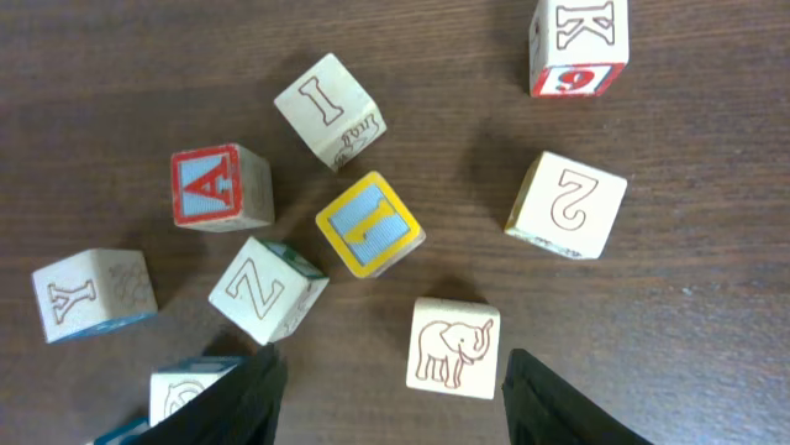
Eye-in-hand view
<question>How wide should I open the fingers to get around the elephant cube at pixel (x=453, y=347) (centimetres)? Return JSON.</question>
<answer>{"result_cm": 3.0}</answer>
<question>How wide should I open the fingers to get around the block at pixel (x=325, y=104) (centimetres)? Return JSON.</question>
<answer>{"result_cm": 3.9}</answer>
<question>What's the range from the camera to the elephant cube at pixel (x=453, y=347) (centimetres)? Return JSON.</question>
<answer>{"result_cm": 14.0}</answer>
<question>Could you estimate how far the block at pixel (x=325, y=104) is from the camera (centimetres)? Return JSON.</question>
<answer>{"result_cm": 15.6}</answer>
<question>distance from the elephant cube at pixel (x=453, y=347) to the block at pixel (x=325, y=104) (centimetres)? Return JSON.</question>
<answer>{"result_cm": 10.3}</answer>
